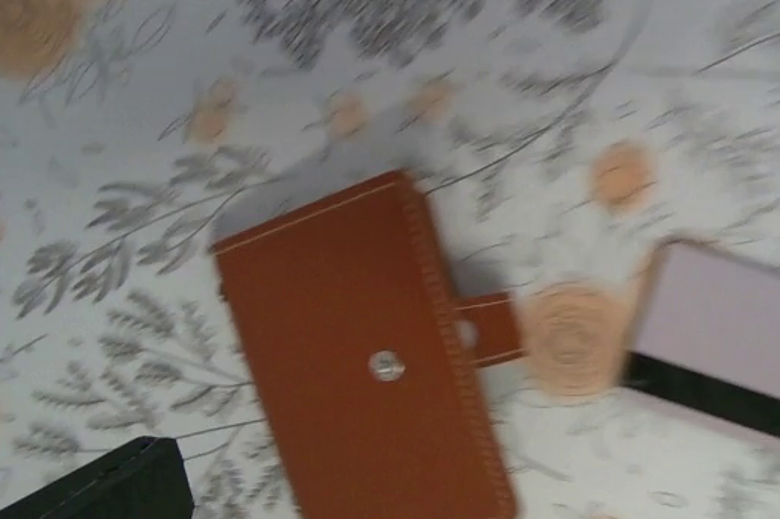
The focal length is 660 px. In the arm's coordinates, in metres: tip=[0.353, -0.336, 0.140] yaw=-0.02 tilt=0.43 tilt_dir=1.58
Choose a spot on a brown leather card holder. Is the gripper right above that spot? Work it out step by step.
Brown leather card holder: pixel (364, 343)
Spot straight below the gripper: (500, 346)
Offset right in the picture ≈ -0.039 m
Offset up in the picture ≈ 0.003 m
Picture right, in the arm's axes = (cos(yaw), sin(yaw)) = (cos(-0.02), sin(-0.02)) = (1.000, -0.020)
Picture up, in the arm's axes = (-sin(yaw), cos(yaw)) = (0.020, 1.000)
Move = offset right × picture right + offset up × picture up = -0.039 × (1.000, -0.020) + 0.003 × (0.020, 1.000) = (-0.039, 0.004) m
Target = tip + move = (0.353, -0.336) + (-0.039, 0.004) = (0.314, -0.332) m
Distance to move = √((-0.039)² + 0.004²) = 0.039 m
Lined up (within 0.02 m)? 0.039 ≥ 0.02, so no
